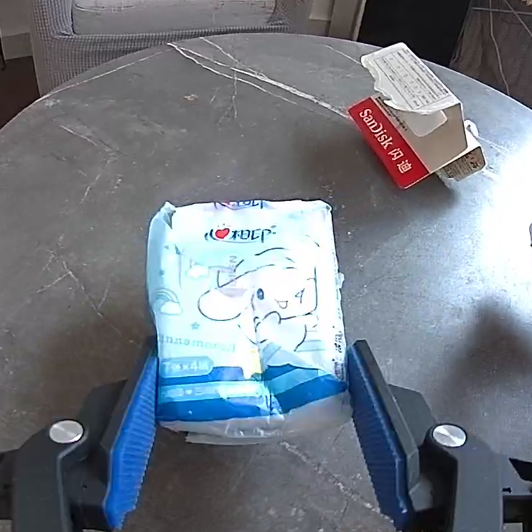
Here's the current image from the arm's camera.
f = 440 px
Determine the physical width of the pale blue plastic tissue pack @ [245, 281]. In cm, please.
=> 5.0 cm
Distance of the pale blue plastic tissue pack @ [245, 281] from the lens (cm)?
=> 12.2 cm
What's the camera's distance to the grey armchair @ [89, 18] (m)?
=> 0.841 m
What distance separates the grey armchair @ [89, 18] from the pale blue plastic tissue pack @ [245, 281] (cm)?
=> 94.5 cm
